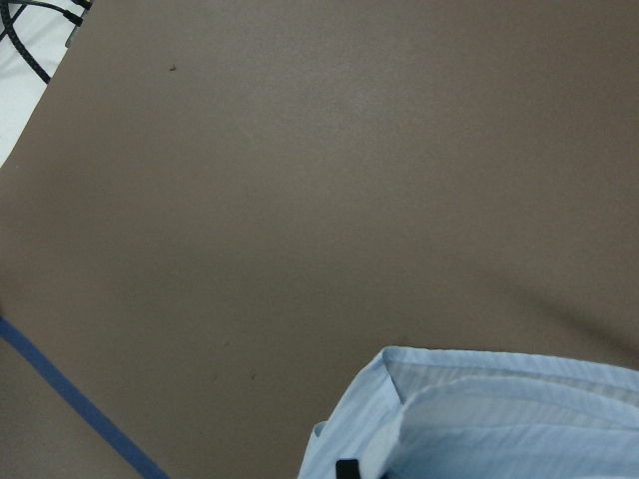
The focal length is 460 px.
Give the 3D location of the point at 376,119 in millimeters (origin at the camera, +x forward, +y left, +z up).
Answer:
(224, -27, 58)

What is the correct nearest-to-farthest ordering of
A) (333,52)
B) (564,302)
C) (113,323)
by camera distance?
(564,302), (333,52), (113,323)

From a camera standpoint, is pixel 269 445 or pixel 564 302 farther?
pixel 269 445

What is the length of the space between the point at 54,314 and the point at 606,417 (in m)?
0.282

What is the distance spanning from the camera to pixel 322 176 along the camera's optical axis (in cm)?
22.9

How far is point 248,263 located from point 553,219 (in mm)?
143

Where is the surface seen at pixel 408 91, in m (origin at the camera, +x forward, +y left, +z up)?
(0.221, -0.042, 0.070)

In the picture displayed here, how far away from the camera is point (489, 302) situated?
0.197 metres

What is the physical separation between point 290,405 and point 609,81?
201mm

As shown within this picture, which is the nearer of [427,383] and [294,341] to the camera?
[427,383]

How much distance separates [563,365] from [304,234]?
0.414ft

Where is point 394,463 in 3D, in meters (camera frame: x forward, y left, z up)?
(0.193, -0.031, -0.094)

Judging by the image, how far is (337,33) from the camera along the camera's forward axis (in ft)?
0.775

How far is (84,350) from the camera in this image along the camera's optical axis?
0.260m

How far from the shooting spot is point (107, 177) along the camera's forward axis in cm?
26.9

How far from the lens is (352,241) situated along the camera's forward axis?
220 millimetres

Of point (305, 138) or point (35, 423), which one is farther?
point (35, 423)

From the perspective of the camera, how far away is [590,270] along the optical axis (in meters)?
0.188

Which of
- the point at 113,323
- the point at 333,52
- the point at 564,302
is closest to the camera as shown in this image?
the point at 564,302

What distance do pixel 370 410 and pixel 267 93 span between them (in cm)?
16.6

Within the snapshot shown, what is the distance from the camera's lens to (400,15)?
0.227 metres

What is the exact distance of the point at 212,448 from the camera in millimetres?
230

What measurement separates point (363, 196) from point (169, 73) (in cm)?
13.8
